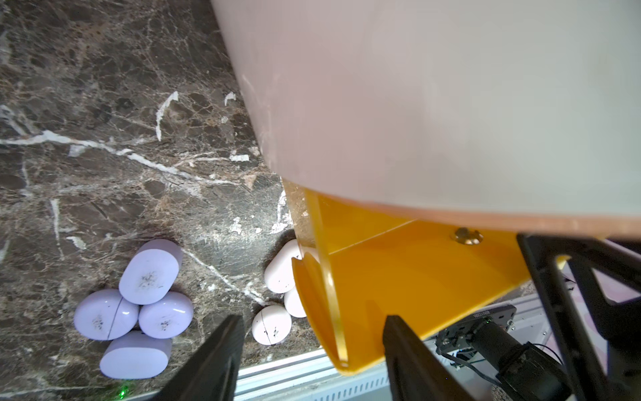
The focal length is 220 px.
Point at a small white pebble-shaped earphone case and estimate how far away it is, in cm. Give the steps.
Pixel: (272, 320)
Edges: (260, 311), (283, 339)
Apparent span = sqrt((283 - 260)**2 + (339 - 311)**2) = 36 px
Actual span ~ 4.7 cm
Distance from the camera = focal length * actual span / apparent span = 220 * 4.7 / 36 = 28.7 cm
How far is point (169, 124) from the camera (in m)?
0.20
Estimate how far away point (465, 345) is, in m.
0.45
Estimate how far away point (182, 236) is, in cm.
22.9
